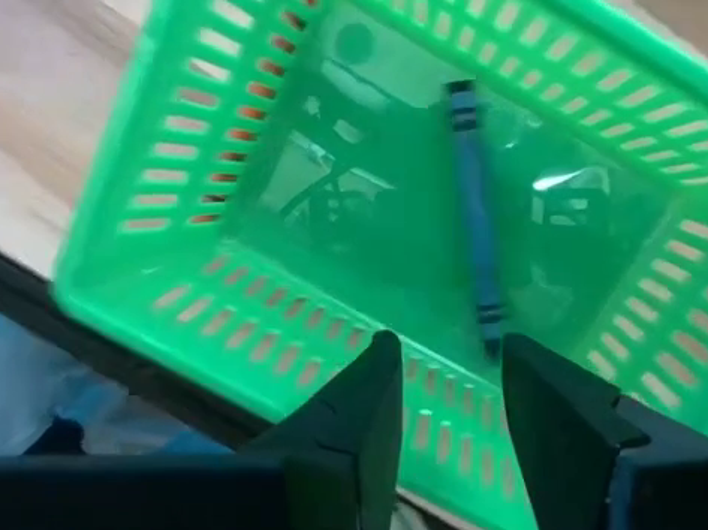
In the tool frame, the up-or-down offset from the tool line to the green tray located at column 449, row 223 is 1.3 centimetres up.
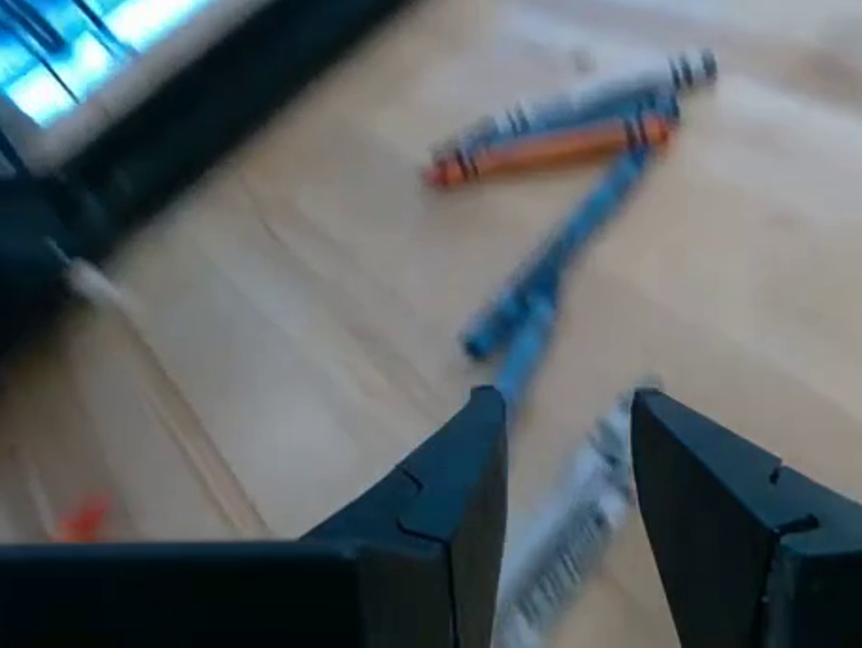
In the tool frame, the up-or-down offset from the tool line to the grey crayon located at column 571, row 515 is 4.1 centimetres down.
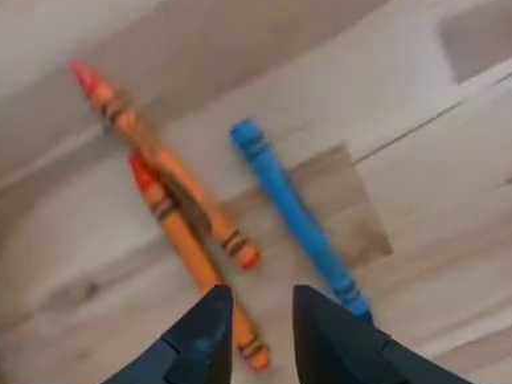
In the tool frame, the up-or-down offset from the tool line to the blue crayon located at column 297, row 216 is 1.0 centimetres up.
